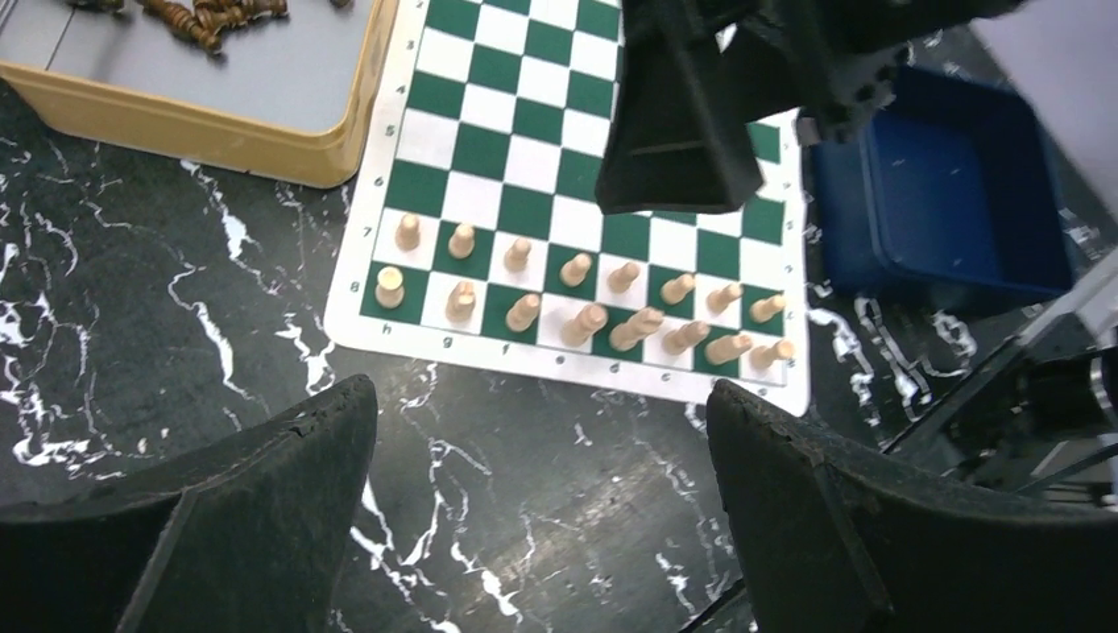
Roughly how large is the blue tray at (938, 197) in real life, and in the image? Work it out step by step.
Actual span ≈ 21.0 cm
Edge pixels: (914, 69), (956, 310)
Span in the image = √((956 - 914)² + (310 - 69)²) = 245 px
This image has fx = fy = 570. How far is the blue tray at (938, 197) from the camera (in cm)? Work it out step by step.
Distance = focal length × actual span / span in the image = 570 × 21.0 / 245 = 48.9 cm
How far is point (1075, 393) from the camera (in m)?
0.42
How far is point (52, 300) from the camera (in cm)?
30.5
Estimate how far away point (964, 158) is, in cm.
52.3
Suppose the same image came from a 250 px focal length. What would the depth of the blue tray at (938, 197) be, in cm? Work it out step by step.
Distance = focal length × actual span / span in the image = 250 × 21.0 / 245 = 21.4 cm
